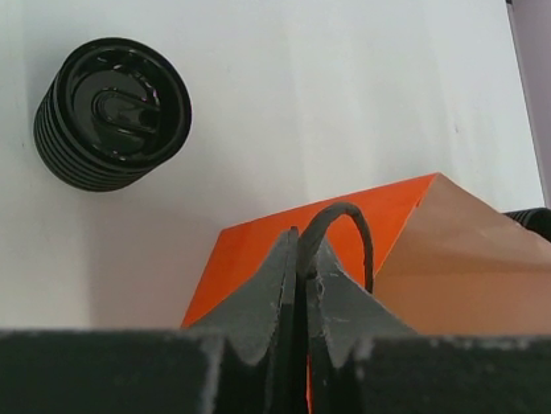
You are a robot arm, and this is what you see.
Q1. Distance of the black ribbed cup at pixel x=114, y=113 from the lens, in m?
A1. About 0.347 meters

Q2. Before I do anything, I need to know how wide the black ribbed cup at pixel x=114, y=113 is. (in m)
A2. About 0.087 meters

